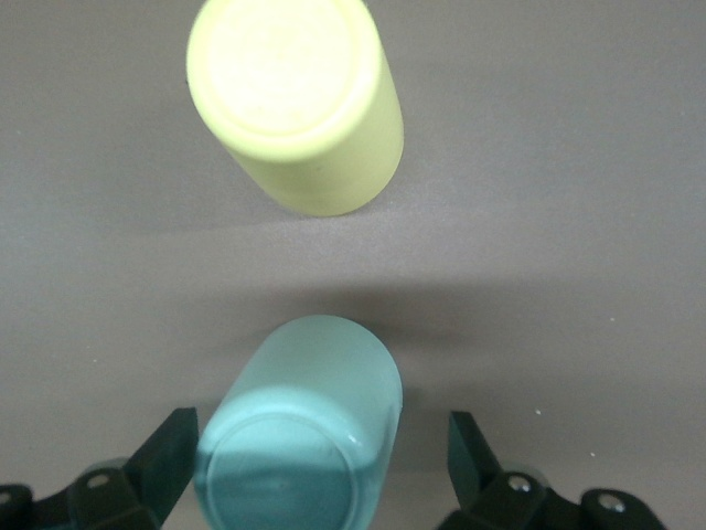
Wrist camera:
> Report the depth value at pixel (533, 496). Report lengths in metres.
Along the camera's viewing axis, pixel (533, 496) is 0.100 metres out.
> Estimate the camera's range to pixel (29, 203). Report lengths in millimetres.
The camera sees pixel (29, 203) at a depth of 212 millimetres.
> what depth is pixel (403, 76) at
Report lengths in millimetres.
From the viewpoint of this photo, pixel (403, 76) is 198 millimetres away.
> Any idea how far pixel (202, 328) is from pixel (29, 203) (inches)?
The estimated distance from pixel (29, 203) to pixel (202, 328) is 4.3 inches.
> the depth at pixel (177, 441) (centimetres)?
Relative to the camera, pixel (177, 441) sits at a depth of 13.2 centimetres.
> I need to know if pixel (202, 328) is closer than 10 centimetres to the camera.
No
